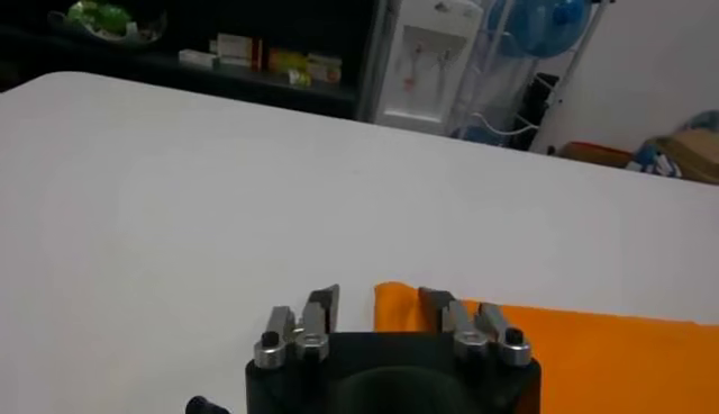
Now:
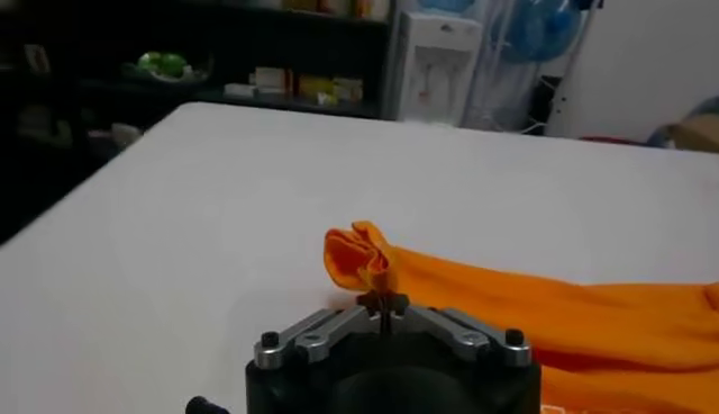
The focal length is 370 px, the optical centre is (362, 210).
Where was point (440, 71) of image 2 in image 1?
[431, 57]
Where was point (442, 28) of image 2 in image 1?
[436, 7]
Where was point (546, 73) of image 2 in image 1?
[543, 71]
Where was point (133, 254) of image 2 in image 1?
out of view
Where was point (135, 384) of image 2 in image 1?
out of view
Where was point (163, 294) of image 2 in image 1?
out of view
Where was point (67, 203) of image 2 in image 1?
out of view
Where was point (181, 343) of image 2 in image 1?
out of view
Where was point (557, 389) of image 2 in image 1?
out of view
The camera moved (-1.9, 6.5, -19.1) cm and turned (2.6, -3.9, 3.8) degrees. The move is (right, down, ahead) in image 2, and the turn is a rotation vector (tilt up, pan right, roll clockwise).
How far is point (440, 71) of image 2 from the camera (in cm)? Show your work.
Match in image 1: (431, 57)
Lens distortion: small
Corrected for the turn = (431, 57) rotated by (-2.6, 3.9, -3.8) degrees = (446, 69)
Shift in x = 446 - 440 = 6 px, too small to triangulate
Depth ≈ 155.3 cm
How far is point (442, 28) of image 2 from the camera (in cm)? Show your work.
Match in image 1: (436, 7)
Lens distortion: small
Corrected for the turn = (436, 7) rotated by (-2.6, 3.9, -3.8) degrees = (447, 20)
Shift in y = 20 - 28 = -8 px, too small to triangulate
Depth ≈ 144.5 cm
